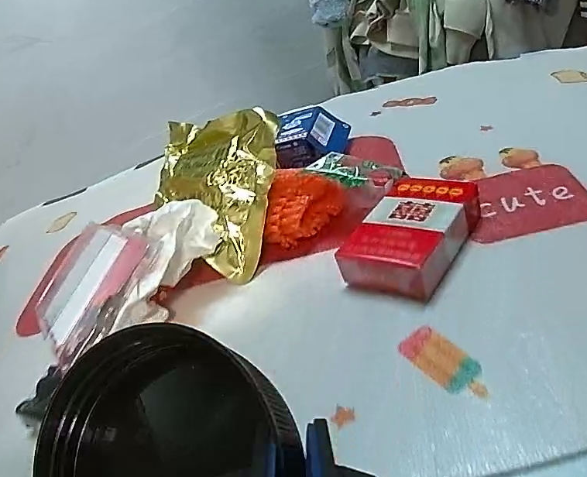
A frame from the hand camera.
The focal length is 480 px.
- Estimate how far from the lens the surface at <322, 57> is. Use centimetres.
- 122 centimetres
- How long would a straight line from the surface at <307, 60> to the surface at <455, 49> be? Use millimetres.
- 571 millimetres
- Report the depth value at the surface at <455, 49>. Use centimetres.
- 72 centimetres
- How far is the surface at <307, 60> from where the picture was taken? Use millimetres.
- 1220 millimetres
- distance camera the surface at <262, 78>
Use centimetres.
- 123 centimetres
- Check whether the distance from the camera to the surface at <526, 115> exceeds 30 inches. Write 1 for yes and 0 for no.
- 0
